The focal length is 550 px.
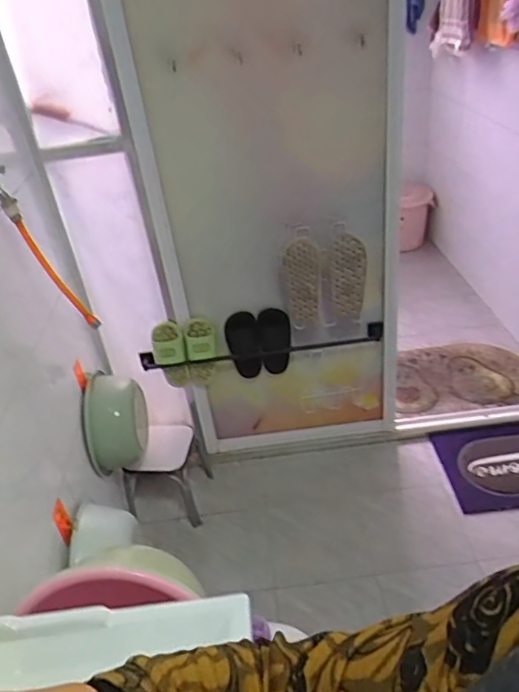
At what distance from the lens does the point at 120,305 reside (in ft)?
5.710

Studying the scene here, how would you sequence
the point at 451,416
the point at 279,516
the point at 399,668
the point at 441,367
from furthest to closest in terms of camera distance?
the point at 441,367, the point at 451,416, the point at 279,516, the point at 399,668

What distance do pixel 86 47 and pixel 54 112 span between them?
0.628 feet

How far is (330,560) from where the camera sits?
1.798 m

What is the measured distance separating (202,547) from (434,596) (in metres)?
0.728

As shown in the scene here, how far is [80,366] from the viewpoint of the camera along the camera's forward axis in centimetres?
160.7

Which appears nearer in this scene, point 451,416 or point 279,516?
point 279,516

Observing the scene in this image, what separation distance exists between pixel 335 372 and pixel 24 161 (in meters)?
1.119

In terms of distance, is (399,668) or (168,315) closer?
(399,668)

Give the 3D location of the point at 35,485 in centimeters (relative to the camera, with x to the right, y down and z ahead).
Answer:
(-53.4, 33.2, 131.5)

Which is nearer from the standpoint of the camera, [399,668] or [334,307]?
[399,668]

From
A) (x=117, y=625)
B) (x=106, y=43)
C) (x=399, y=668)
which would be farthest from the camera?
(x=106, y=43)

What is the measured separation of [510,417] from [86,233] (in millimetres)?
1611

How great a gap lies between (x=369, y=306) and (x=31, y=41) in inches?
45.81

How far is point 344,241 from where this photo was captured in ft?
4.851

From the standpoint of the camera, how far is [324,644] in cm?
35.7

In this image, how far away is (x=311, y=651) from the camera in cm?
35.7

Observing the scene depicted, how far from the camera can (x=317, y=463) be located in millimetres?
2068

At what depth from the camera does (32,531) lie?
1.201 metres

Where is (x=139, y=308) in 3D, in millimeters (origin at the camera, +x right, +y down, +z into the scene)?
(-381, -118, 1749)

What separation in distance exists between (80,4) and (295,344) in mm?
1075

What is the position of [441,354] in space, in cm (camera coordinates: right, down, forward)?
(78.4, 3.7, 238.1)

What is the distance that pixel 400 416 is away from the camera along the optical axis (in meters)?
2.156
